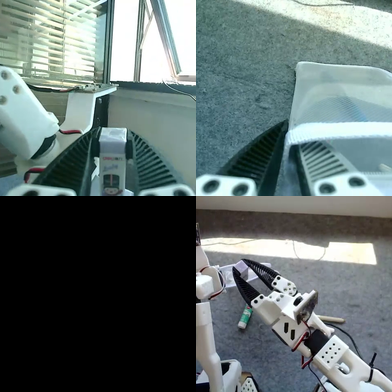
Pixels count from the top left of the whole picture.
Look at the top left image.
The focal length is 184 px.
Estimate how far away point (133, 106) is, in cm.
66.2
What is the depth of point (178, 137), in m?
0.527
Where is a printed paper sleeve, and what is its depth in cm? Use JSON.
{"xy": [112, 157], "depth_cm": 11.6}
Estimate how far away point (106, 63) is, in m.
0.770
